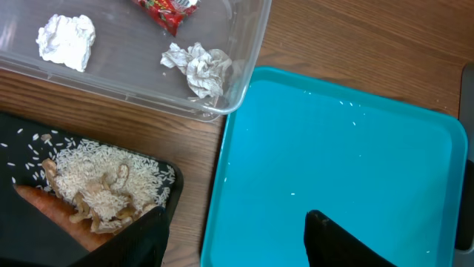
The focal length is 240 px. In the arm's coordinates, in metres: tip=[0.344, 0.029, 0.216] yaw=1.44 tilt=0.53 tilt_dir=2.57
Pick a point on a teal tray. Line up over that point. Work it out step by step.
Teal tray: at (336, 150)
Where the gripper would land: (195, 163)
Error right in the image ≈ 0.207 m
Error up in the image ≈ 0.016 m
Image right, in the arm's axes = (cos(yaw), sin(yaw)) = (cos(1.44), sin(1.44)) = (0.130, 0.991)
Image up, in the arm's axes = (-sin(yaw), cos(yaw)) = (-0.991, 0.130)
Move = error right · image right + error up · image up = 0.207 · (0.130, 0.991) + 0.016 · (-0.991, 0.130) = (0.011, 0.207) m
Target = tip + move = (0.344, 0.029) + (0.011, 0.207) = (0.355, 0.236) m
Length of the move = √(0.011² + 0.207²) = 0.207 m
Already lined up (within 0.02 m)? 0.207 ≥ 0.02, so no
